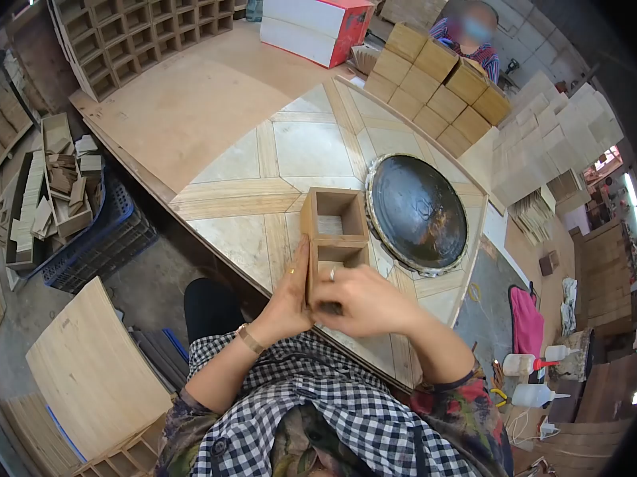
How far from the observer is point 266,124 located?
51.0cm

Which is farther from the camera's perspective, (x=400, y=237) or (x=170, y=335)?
(x=170, y=335)

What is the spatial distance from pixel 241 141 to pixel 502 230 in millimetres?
794

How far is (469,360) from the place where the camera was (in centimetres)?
26.0

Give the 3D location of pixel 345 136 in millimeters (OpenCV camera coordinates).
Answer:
(68, -245, 553)

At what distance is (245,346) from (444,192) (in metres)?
0.566

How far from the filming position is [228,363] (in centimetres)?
29.1

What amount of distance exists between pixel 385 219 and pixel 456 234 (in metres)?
0.209

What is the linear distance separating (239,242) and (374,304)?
0.265 meters

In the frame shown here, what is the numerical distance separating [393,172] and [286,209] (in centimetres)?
26.3

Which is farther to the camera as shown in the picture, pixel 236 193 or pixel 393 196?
pixel 393 196

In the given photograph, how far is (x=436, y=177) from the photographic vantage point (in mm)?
574

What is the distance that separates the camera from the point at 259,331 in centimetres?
31.2

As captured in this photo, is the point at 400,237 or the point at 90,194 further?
the point at 90,194

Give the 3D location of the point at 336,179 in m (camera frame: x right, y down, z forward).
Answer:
(0.039, -0.123, 0.502)

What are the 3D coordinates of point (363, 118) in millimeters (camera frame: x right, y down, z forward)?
(125, -322, 594)

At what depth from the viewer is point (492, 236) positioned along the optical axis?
60.5cm

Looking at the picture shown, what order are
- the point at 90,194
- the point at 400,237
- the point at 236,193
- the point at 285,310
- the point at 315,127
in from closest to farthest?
the point at 285,310 < the point at 236,193 < the point at 400,237 < the point at 315,127 < the point at 90,194

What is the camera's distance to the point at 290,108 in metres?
0.544

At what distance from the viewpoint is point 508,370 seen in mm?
436

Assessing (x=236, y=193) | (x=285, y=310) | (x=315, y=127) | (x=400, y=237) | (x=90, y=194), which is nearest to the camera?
(x=285, y=310)

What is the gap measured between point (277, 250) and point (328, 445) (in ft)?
1.046

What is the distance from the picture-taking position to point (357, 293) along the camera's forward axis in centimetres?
24.0
